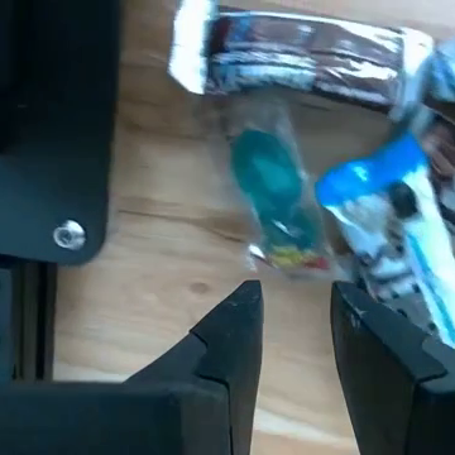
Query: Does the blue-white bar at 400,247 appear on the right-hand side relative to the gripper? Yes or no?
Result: yes
